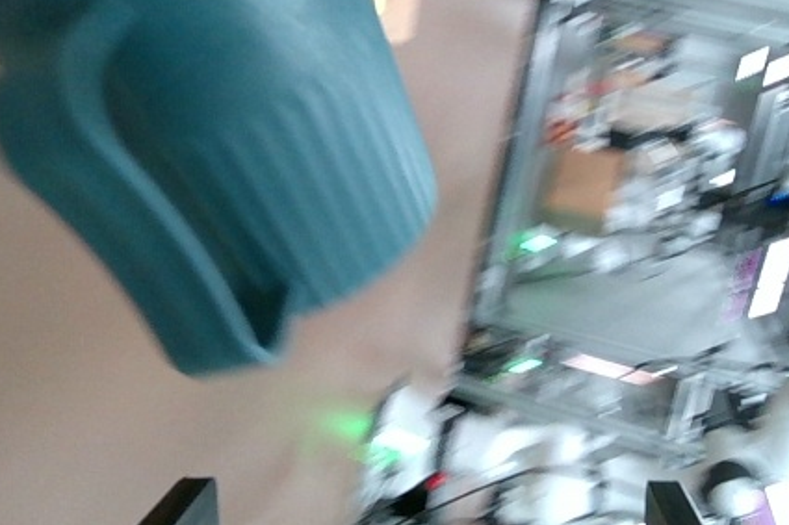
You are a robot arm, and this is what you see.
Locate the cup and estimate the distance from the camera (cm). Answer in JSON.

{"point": [197, 119], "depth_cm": 12.8}

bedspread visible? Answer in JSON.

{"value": false}

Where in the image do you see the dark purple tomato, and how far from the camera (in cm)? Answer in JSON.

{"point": null, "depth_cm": null}

